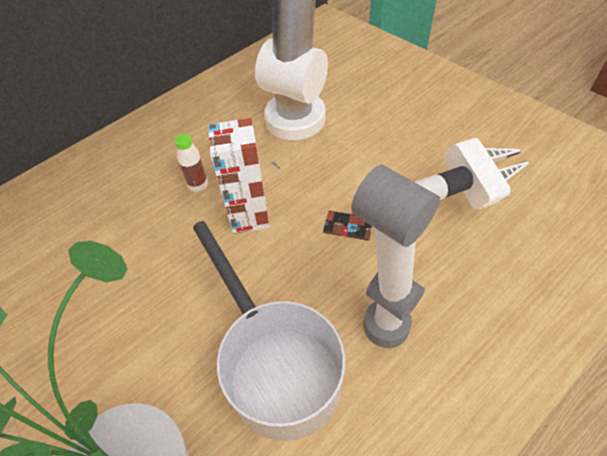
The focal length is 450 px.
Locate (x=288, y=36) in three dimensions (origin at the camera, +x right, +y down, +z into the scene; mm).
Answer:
(-30, -350, 829)

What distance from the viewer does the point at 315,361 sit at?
26.52 inches

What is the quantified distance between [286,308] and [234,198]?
220mm

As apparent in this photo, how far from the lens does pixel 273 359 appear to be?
67.7 centimetres

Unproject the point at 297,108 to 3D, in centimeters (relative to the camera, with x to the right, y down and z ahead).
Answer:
(-1.4, -24.9, 94.2)

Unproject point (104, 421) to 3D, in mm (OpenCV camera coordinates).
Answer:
(-236, 229, 510)

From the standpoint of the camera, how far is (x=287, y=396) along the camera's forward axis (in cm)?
64.3

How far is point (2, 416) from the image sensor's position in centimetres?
43.1

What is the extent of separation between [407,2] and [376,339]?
1567mm

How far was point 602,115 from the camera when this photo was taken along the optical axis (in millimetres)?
1966

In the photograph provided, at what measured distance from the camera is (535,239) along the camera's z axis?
79.8 cm

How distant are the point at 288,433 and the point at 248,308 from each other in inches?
6.80

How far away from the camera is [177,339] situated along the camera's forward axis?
70.7 centimetres

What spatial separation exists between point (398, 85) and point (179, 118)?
1.705 ft

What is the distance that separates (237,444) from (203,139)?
644 millimetres

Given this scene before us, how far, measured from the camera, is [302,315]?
652 millimetres

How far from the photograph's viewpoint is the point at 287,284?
0.761 metres
